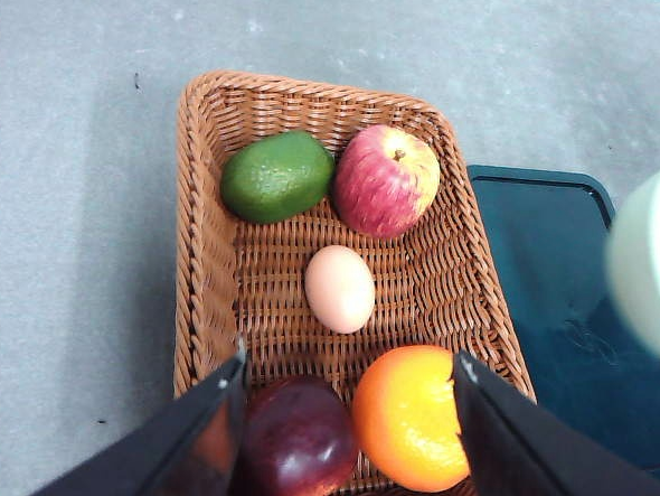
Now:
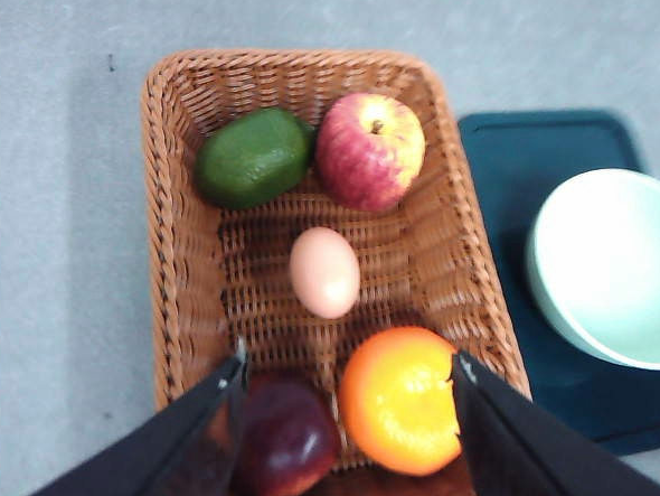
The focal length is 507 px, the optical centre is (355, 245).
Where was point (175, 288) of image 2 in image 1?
[201, 283]
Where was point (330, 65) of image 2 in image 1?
[353, 101]
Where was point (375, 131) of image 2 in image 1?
[397, 159]
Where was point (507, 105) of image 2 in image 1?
[500, 162]
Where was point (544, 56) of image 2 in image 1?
[530, 124]
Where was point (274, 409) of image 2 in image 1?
[298, 409]
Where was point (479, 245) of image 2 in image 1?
[488, 272]
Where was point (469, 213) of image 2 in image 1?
[479, 242]
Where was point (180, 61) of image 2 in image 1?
[217, 78]
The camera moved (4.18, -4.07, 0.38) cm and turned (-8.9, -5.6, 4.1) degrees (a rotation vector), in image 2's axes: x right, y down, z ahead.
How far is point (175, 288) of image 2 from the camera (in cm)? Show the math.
Same point in image 1: (201, 283)
Lens distortion: small
With the camera's turn undone = (201, 283) rotated by (8.9, 5.6, -4.1) degrees = (254, 213)
Disparity in x = 254 − 175 = 79 px
Pixels from centre = 254 − 355 = -101 px
Depth = (focal length × move right − pixels from centre × move ahead) ÷ disparity = (507 × 4.18 − (-101) × 0.38) ÷ 79 = (2119.26 − (-38.38)) ÷ 79 = 2157.64 ÷ 79 = 27.3 cm
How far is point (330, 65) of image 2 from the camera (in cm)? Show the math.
Same point in image 1: (353, 101)
Lens distortion: small
With the camera's turn undone = (353, 101) rotated by (8.9, 5.6, -4.1) degrees = (390, 9)
Disparity in x = 390 − 330 = 60 px
Pixels from centre = 390 − 355 = 35 px
Depth = (focal length × move right − pixels from centre × move ahead) ÷ disparity = (507 × 4.18 − 35 × 0.38) ÷ 60 = (2119.26 − 13.3) ÷ 60 = 2105.96 ÷ 60 = 35.1 cm
